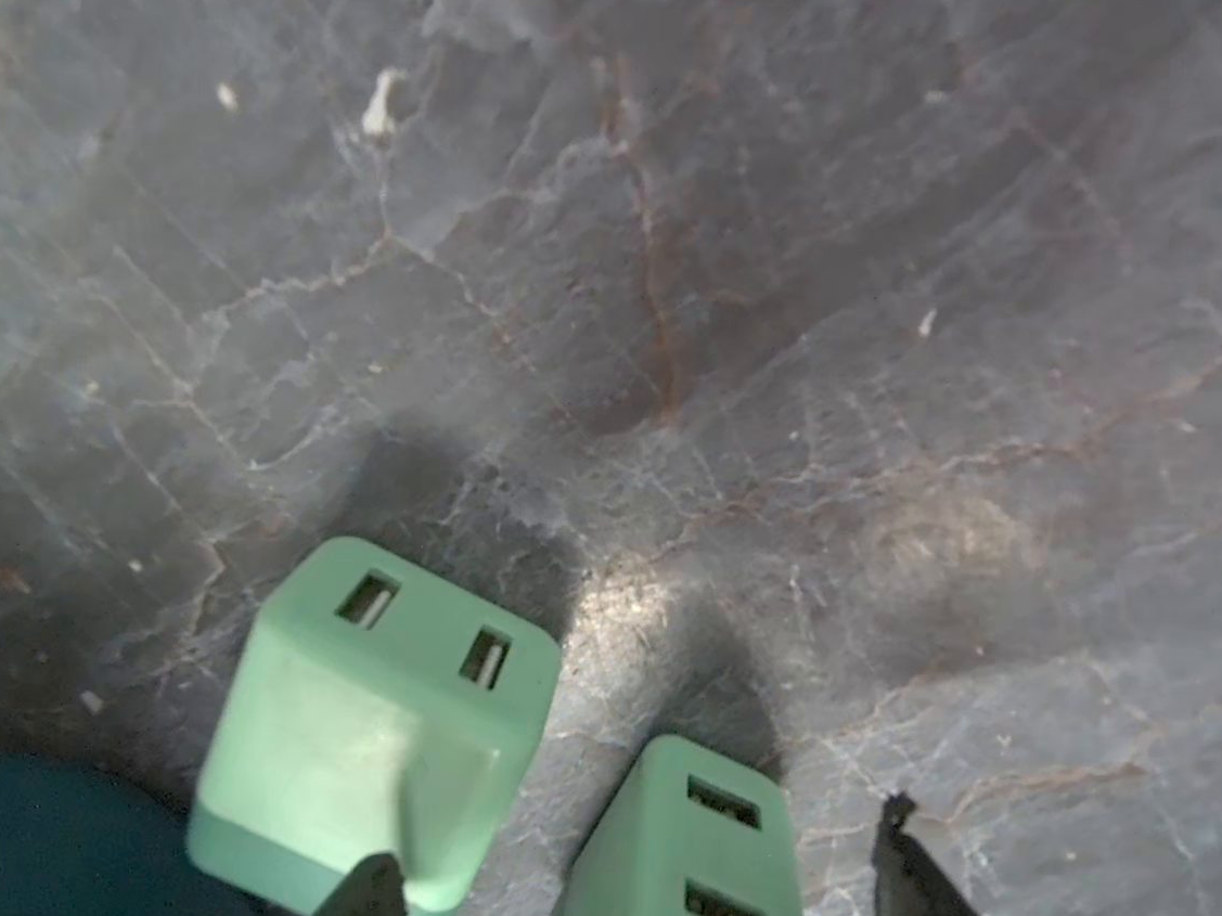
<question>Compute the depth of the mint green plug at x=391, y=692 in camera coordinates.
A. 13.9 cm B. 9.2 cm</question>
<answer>B</answer>
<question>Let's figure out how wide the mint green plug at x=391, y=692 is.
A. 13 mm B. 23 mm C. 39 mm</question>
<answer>C</answer>
